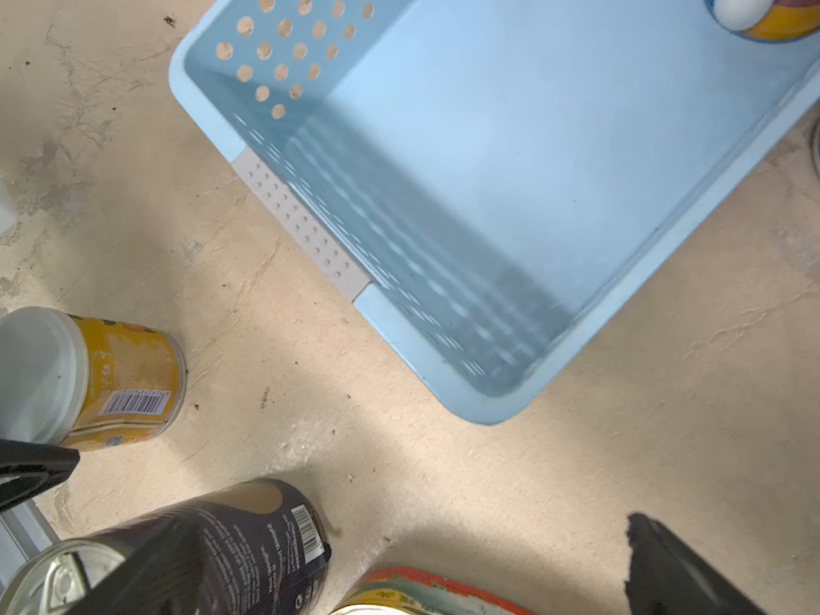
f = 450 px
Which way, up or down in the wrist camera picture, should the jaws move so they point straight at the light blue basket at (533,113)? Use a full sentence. The gripper, to aim squarely at the light blue basket, must move in the image up.
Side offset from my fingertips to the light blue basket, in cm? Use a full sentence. The side-to-side move that centers the gripper on the light blue basket is 6.5 cm to the right.
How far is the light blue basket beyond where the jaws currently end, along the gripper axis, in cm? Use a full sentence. The fingertips would come level with the light blue basket after a forward move of 20.4 cm.
